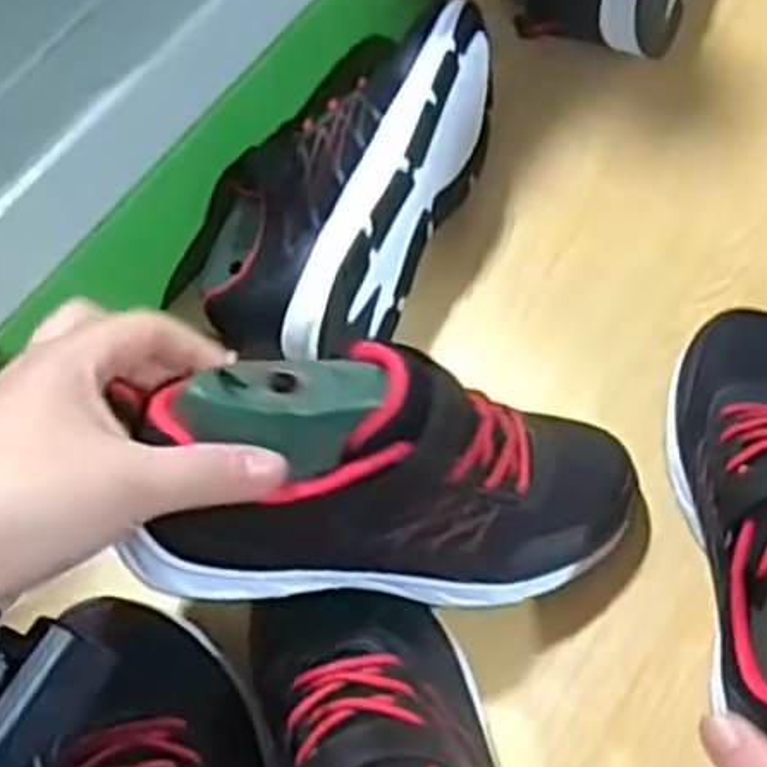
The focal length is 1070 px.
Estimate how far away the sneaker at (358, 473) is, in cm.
44.1
